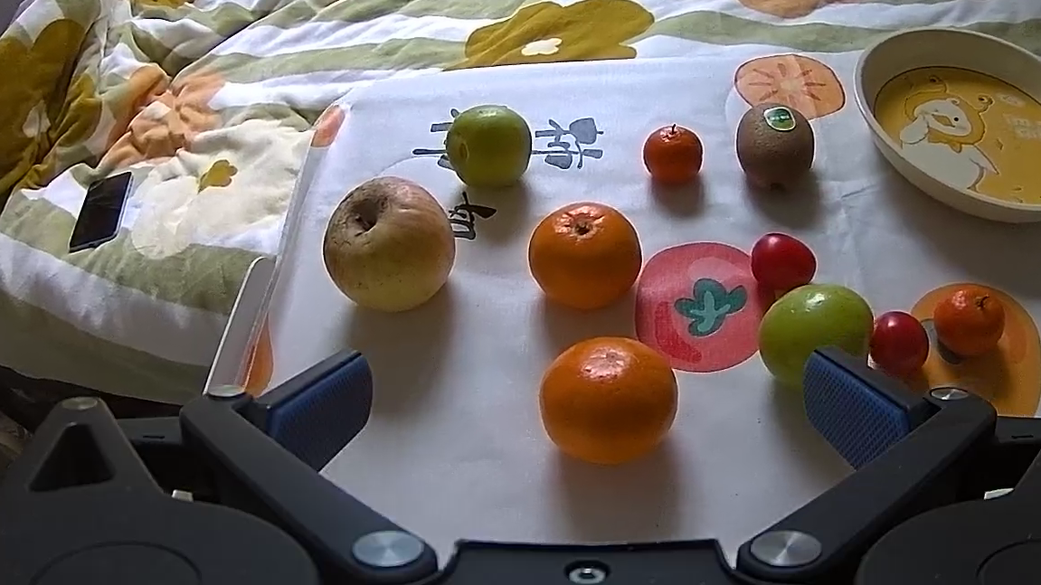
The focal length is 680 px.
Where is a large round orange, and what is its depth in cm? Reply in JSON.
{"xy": [610, 393], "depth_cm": 27.3}
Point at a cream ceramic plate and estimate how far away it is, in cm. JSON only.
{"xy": [968, 116], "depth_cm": 43.6}
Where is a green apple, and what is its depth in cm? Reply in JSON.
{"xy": [807, 319], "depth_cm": 29.2}
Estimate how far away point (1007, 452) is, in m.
0.085
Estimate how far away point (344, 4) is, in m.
1.021
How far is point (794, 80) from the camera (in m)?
0.486
